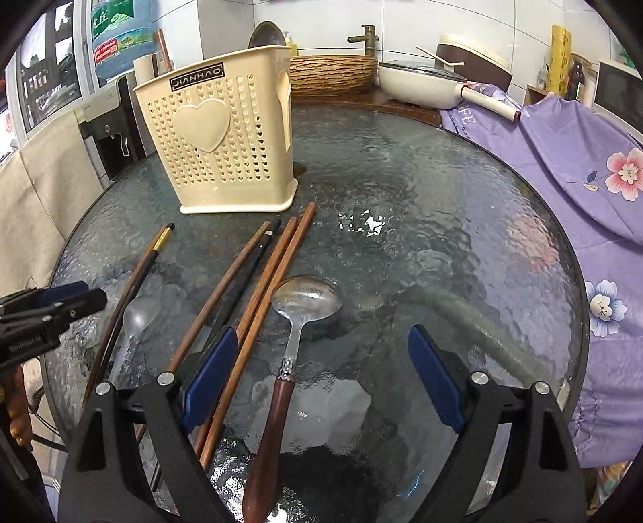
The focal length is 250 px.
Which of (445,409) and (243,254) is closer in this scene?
(445,409)

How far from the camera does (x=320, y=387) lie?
129 mm

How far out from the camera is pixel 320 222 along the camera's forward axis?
22.8 centimetres

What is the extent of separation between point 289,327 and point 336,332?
0.101 ft

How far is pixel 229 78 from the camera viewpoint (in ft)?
0.460

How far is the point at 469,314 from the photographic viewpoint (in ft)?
0.510

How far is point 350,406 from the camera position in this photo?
0.121 meters

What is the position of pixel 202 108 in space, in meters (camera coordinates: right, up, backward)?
(-0.098, 0.124, -0.158)

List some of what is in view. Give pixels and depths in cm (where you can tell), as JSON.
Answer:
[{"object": "clear plastic spoon", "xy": [135, 322]}, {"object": "dark red wooden handle", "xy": [273, 436], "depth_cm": 9.8}, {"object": "round textured glass desk", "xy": [442, 225]}]

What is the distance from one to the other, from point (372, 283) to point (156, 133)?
0.784 ft

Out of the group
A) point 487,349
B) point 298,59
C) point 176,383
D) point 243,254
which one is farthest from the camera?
point 298,59

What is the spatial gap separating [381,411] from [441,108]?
755mm

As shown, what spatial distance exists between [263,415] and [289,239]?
0.460ft

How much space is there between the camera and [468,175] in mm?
299

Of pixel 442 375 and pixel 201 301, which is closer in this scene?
pixel 442 375

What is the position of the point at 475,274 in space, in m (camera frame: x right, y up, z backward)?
(0.130, -0.013, -0.180)

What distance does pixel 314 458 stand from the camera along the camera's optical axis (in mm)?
100

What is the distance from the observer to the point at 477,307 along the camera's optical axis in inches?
6.26
